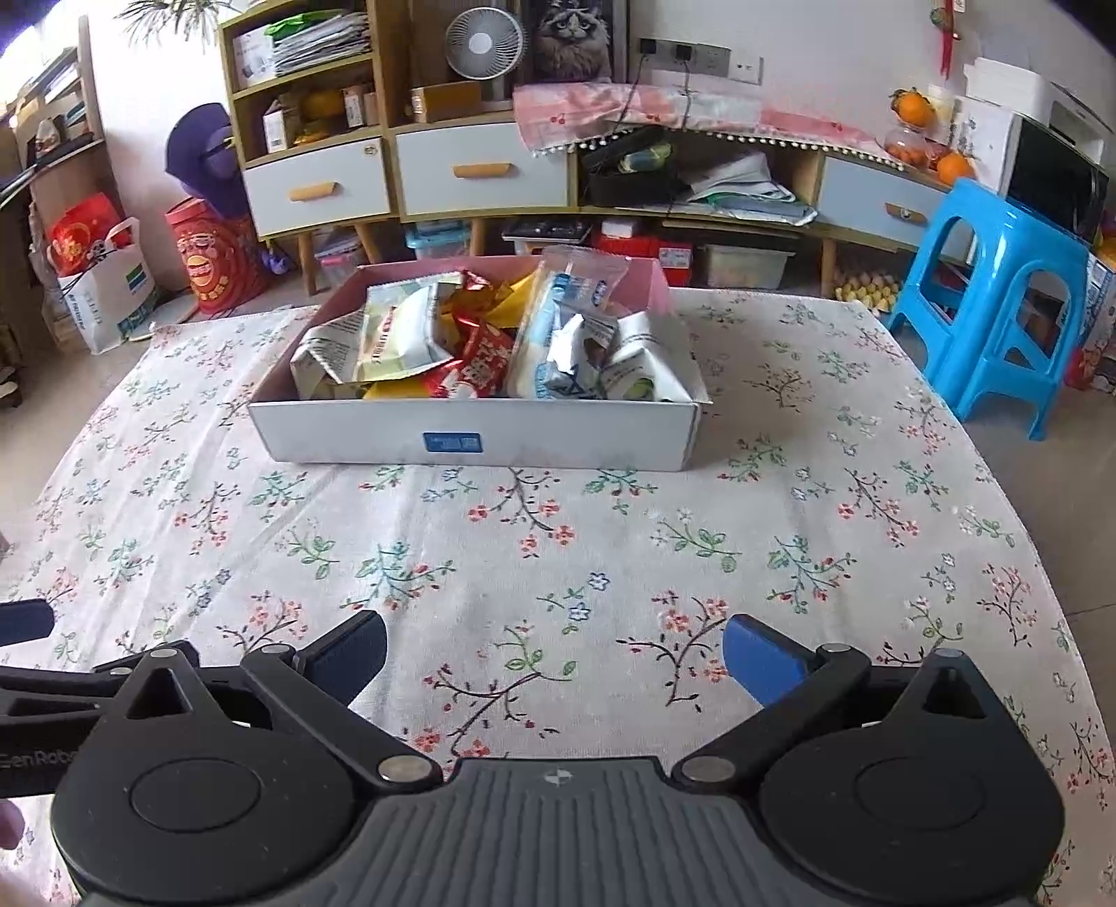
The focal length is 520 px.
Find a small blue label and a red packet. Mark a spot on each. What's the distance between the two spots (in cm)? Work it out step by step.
Small blue label: at (452, 443), depth ~ 26.7 cm
Red packet: at (484, 359), depth ~ 26.1 cm
Gap across the image ~ 4.6 cm
Depth gap = 26.7 - 26.1 = 0.6 cm
Distance = sqrt(gap across the image**2 + depth gap**2) = sqrt(4.6**2 + 0.6**2) = 4.6 cm
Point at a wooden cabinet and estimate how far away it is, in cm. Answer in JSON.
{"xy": [433, 167], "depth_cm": 90.5}
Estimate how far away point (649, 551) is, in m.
0.241
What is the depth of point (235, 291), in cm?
114.6
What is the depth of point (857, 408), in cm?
32.0
